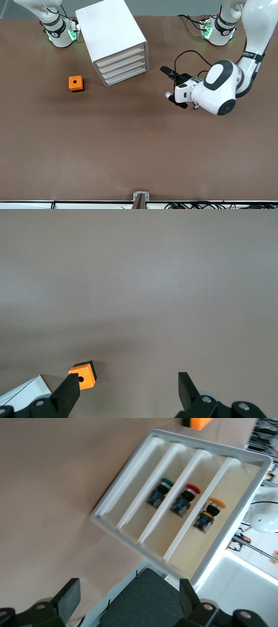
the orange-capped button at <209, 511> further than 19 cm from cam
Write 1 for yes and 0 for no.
1

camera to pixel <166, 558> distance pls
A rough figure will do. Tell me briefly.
Depth: 35 cm.

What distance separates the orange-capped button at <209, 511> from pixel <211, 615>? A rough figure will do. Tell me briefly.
31 cm or so.

